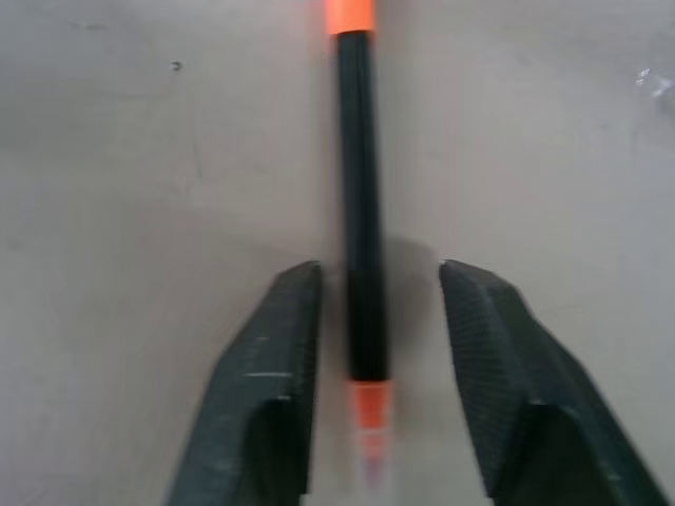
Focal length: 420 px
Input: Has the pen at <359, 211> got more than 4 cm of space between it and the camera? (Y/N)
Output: Y.
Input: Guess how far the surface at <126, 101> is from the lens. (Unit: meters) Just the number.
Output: 0.090
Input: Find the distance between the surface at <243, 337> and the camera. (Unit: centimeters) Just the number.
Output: 7.0
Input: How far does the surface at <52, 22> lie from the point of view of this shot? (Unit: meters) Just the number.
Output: 0.087
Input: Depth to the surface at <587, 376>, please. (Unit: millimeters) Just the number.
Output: 64
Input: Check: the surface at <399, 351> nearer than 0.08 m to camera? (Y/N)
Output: N.
